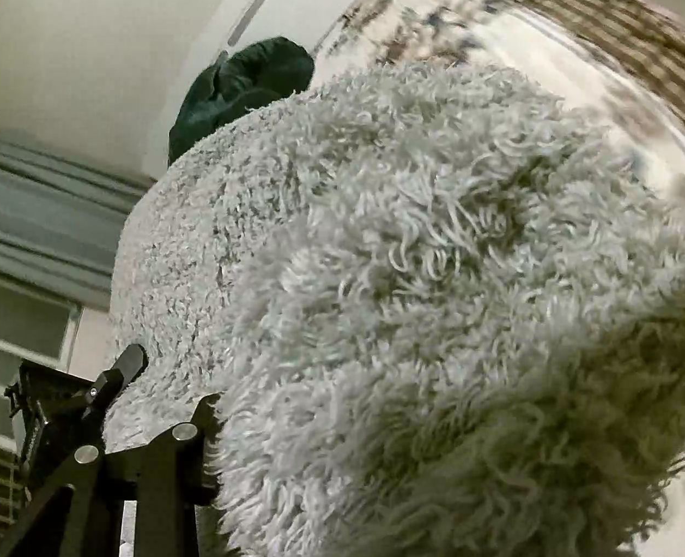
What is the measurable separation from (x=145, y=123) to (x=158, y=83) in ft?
0.86

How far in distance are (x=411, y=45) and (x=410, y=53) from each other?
3.4 cm

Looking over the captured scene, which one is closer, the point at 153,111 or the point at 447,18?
the point at 447,18

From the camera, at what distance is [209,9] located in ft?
3.39

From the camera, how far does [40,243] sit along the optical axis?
43.92 inches

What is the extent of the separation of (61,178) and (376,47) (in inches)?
68.72

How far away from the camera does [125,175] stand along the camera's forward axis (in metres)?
1.65

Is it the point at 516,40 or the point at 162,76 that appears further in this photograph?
the point at 162,76

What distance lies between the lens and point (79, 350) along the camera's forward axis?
121.9 cm

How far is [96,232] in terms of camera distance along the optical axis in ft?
4.53

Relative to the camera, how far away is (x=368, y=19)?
827mm

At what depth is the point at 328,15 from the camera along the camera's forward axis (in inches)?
42.60

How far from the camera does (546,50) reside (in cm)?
27.2

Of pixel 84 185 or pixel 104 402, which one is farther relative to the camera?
pixel 84 185

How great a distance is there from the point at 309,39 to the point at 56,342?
6.299 ft

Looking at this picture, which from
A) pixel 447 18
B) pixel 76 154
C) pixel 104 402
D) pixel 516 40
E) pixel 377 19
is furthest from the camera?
pixel 76 154

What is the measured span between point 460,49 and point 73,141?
2.05 metres

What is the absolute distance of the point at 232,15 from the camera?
106.3cm

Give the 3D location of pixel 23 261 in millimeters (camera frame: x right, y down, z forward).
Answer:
(-1442, -87, 1013)

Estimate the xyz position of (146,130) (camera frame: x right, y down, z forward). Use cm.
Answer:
(-104.0, -81.5, 147.3)

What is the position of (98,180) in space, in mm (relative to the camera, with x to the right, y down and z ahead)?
(-1384, -580, 1508)

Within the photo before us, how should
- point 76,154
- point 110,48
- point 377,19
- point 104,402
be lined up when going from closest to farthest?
point 104,402, point 377,19, point 110,48, point 76,154

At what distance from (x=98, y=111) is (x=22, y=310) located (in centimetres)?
116.2
